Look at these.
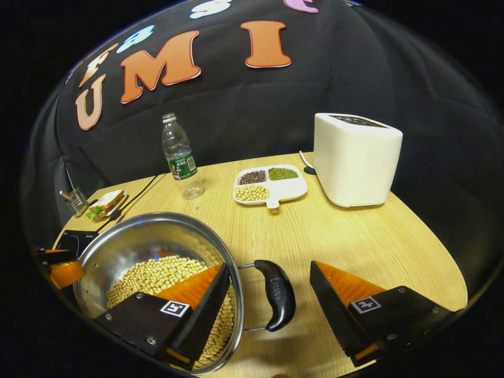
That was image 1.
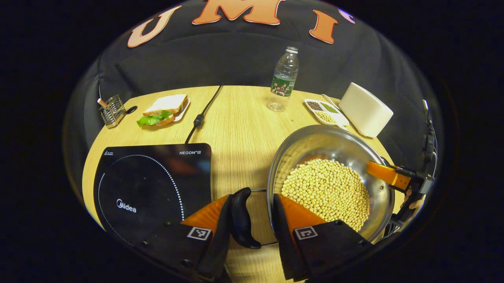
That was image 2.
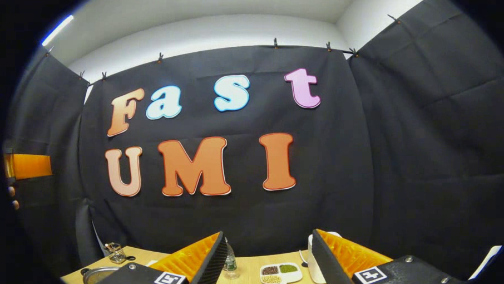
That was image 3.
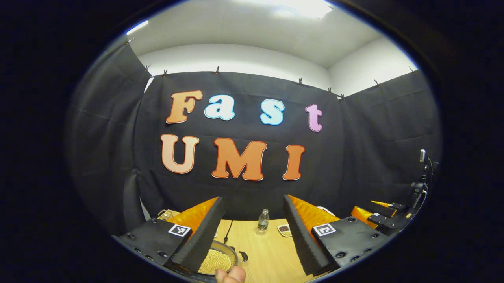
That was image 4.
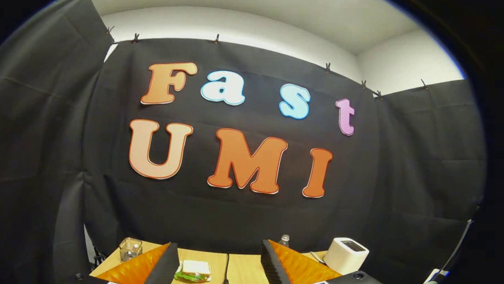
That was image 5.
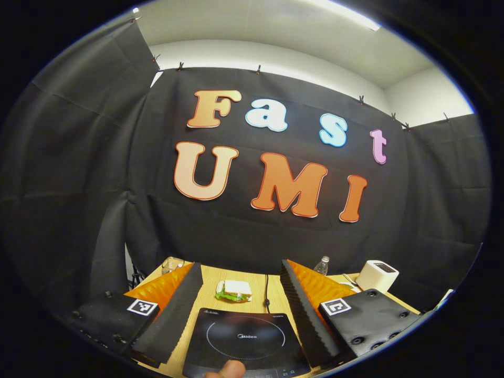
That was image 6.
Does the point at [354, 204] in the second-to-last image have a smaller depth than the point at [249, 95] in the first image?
No.
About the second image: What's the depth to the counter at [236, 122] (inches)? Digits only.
12.6
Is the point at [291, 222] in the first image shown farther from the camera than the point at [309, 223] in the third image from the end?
Yes.
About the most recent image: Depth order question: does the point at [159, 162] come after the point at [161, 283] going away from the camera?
Yes.
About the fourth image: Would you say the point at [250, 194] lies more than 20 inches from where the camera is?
Yes.
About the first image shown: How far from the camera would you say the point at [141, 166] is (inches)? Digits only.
23.9
